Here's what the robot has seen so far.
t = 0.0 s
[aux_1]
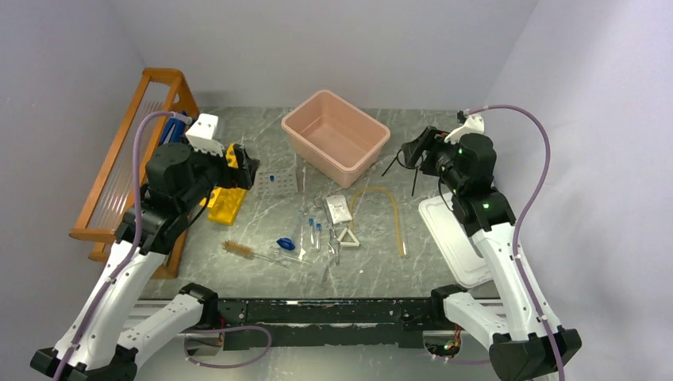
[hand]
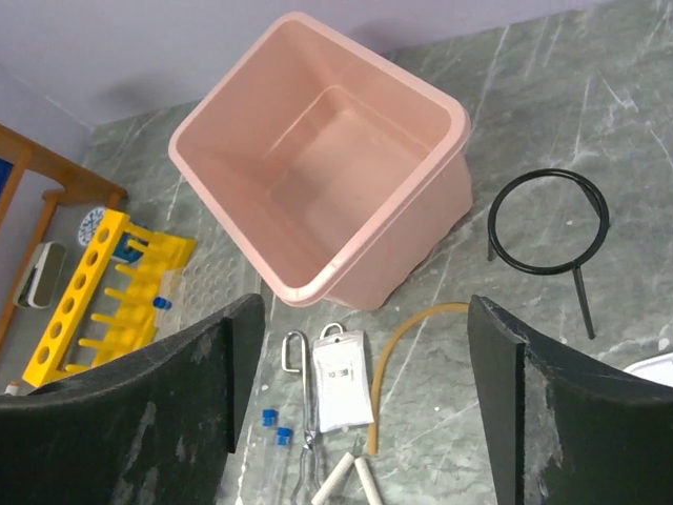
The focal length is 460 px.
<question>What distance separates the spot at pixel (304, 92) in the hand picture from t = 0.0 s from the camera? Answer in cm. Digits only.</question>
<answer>57.3</answer>
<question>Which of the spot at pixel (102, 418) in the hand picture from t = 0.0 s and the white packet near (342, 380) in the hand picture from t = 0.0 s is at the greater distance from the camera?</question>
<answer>white packet near (342, 380) in the hand picture from t = 0.0 s</answer>
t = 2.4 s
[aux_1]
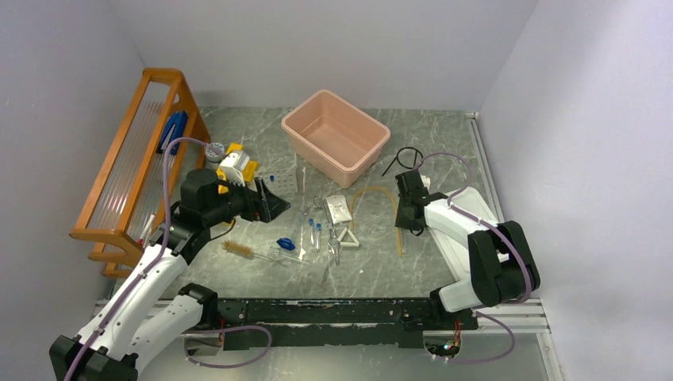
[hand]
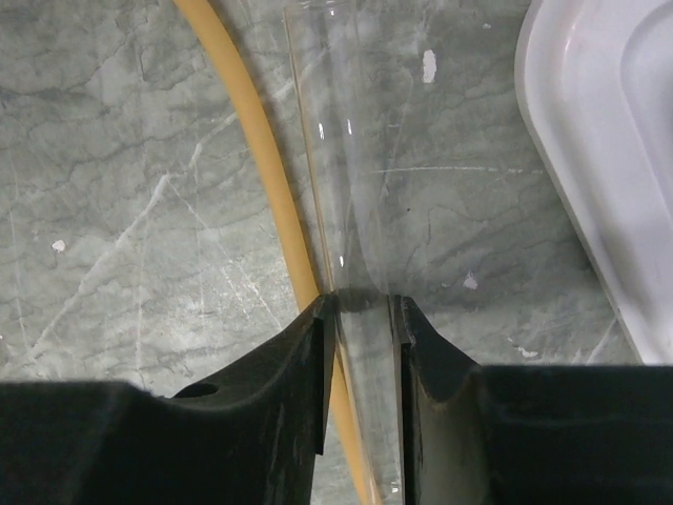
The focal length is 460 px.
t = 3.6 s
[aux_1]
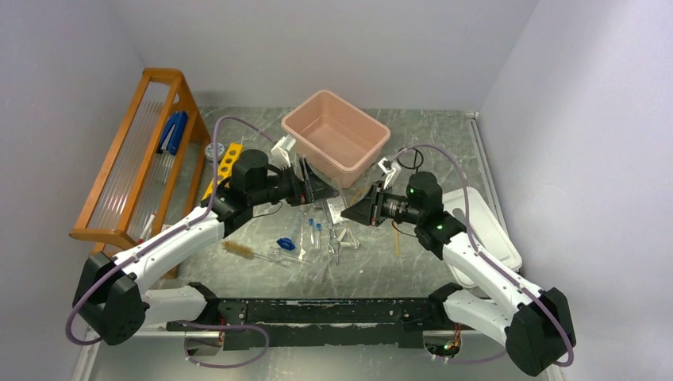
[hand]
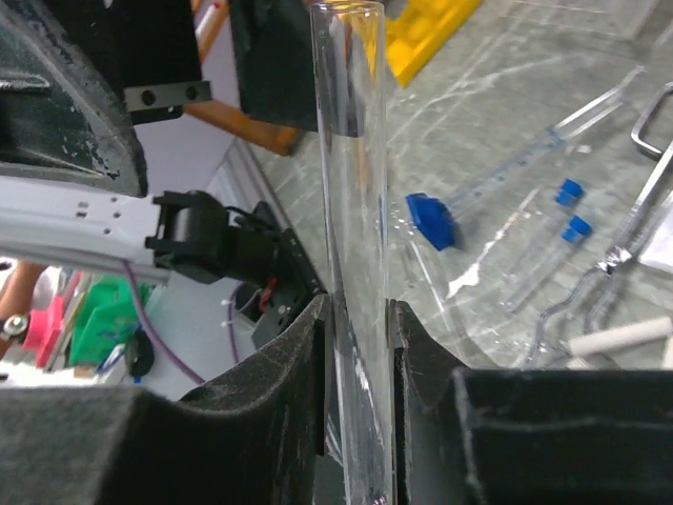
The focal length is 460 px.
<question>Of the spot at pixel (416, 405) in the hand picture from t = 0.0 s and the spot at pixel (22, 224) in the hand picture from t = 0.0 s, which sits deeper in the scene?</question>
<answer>spot at pixel (22, 224) in the hand picture from t = 0.0 s</answer>
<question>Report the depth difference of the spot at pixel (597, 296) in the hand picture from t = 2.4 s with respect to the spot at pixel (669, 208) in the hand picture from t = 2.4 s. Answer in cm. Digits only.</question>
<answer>2.9</answer>
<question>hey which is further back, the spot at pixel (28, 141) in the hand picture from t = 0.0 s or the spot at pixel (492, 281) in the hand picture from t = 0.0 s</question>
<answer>spot at pixel (28, 141) in the hand picture from t = 0.0 s</answer>
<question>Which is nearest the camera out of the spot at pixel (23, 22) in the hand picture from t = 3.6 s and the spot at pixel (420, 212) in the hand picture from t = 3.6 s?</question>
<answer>spot at pixel (23, 22) in the hand picture from t = 3.6 s</answer>
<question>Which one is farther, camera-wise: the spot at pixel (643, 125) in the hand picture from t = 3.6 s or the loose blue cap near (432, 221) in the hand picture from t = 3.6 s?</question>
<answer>loose blue cap near (432, 221) in the hand picture from t = 3.6 s</answer>
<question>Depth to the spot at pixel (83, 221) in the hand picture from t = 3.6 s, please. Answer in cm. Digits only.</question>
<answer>45.8</answer>
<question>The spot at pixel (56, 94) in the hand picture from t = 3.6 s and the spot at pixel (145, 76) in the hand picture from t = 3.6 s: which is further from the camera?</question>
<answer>spot at pixel (145, 76) in the hand picture from t = 3.6 s</answer>
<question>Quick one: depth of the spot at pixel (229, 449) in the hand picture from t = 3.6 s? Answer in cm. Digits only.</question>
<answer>5.3</answer>
